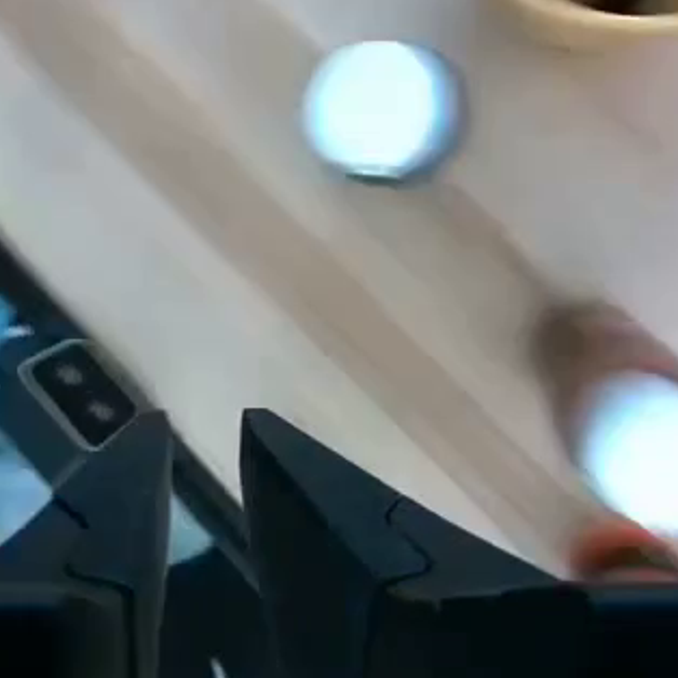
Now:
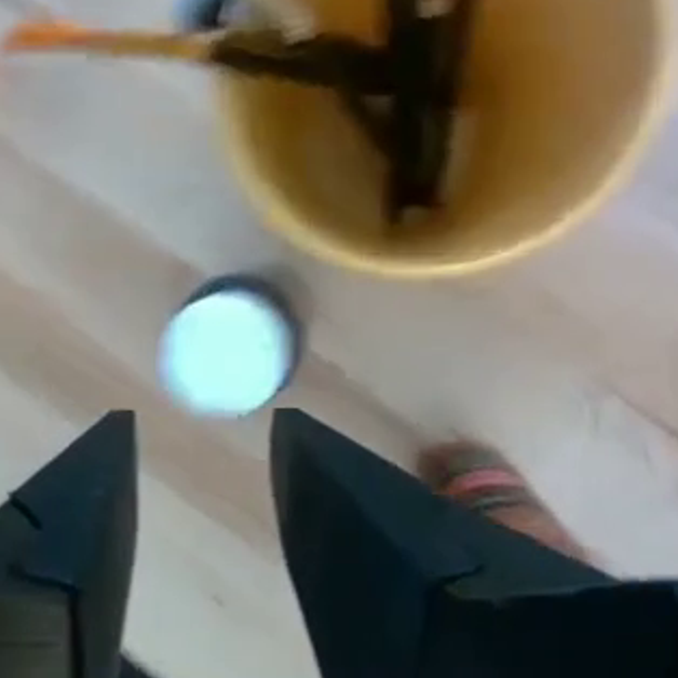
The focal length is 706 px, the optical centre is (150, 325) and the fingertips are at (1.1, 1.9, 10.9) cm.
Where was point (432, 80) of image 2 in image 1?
out of view
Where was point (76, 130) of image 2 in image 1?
out of view
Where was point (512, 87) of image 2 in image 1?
out of view
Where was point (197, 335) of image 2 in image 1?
[352, 69]
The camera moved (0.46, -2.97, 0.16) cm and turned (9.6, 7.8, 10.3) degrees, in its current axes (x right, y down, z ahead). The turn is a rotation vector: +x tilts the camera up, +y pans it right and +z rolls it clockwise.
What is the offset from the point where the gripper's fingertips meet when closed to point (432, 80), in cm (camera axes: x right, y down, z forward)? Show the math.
Match in image 1: out of view, so can't triangulate
Depth by eye ≈ 16.8 cm
Right of the camera = (x − centre x) × depth ÷ focal length = (432 − 150) × 16.8 ÷ 706 = 6.7 cm
Down from the camera = (y − centre y) × depth ÷ focal length = (80 − 325) × 16.8 ÷ 706 = -5.8 cm
Offset = (right, down, depth) − fingertips = (6.7, -5.8, 16.8) − (1.1, 1.9, 10.9) = (5.6, -7.7, 5.9) cm
Is that point where the fingertips would close? no
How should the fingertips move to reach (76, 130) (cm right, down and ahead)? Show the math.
Match in image 1: out of view, so can't triangulate
Depth by eye ≈ 25.4 cm
Right of the camera = (x − centre x) × depth ÷ focal length = (76 − 150) × 25.4 ÷ 706 = -2.7 cm
Down from the camera = (y − centre y) × depth ÷ focal length = (130 − 325) × 25.4 ÷ 706 = -7.0 cm
Offset = (right, down, depth) − fingertips = (-2.7, -7.0, 25.4) − (1.1, 1.9, 10.9) = (-3.8, -8.9, 14.5) cm
Is that point where the fingertips would close? no
